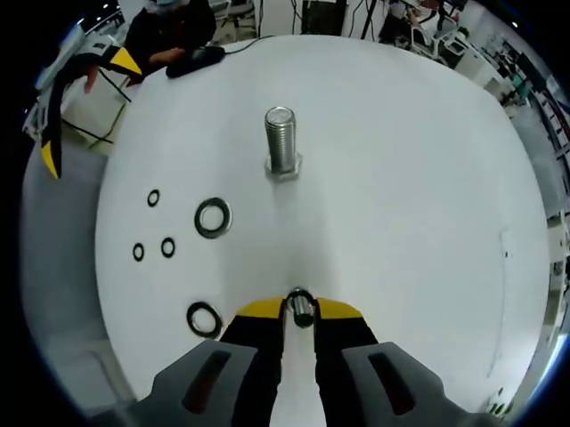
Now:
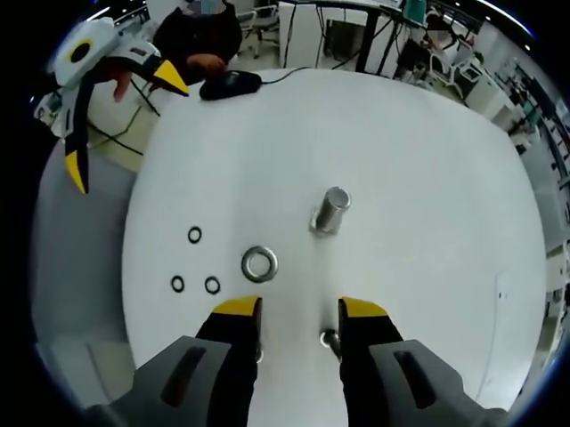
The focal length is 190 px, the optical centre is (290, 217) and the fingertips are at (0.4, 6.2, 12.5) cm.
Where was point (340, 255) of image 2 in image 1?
[304, 201]
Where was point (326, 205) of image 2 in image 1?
[270, 130]
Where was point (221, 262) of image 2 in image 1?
[176, 222]
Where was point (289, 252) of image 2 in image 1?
[244, 202]
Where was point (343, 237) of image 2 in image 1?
[306, 180]
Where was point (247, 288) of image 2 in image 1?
[200, 245]
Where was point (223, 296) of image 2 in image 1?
[178, 257]
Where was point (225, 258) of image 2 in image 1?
[180, 216]
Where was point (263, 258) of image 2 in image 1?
[217, 210]
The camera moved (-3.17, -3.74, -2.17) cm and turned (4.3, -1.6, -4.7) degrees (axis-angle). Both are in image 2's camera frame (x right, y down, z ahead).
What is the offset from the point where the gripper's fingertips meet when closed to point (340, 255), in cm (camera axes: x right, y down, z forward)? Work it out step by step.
Same point in image 1: (304, 201)
Lens distortion: small
With the camera's turn undone = (304, 201) rotated by (-4.3, 1.6, 4.7) degrees = (310, 217)
Shift in y = 217 - 255 = -38 px
Pixels from centre = 217 - 217 = 0 px
Depth = (focal length * move down - pixels from centre * move ahead) / shift = (190 * (-3.74) - 0 * (-2.17)) / (-38) = (-710.6 - 0) / (-38) = -710.6 / (-38) = 18.7 cm
Right of the camera: about 5.1 cm
Down from the camera: about 3.9 cm
From the fingertips = (right, down, depth) - fingertips = (5.1, 3.9, 18.7) - (0.4, 6.2, 12.5) = (4.7, -2.3, 6.2) cm
Would closing now pinch that exact spot? no
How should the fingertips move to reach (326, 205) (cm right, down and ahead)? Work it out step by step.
Same point in image 1: (270, 130)
Lens distortion: too large to triangulate
Depth: about 13.3 cm
Right of the camera = (x - centre x) * depth / focal length = (326 - 290) * 13.3 / 190 = 2.5 cm
Down from the camera = (y - centre y) * depth / focal length = (205 - 217) * 13.3 / 190 = -0.8 cm
From the fingertips = (right, down, depth) - fingertips = (2.5, -0.8, 13.3) - (0.4, 6.2, 12.5) = (2.1, -7.0, 0.8) cm
Would closing now pinch that exact spot? no
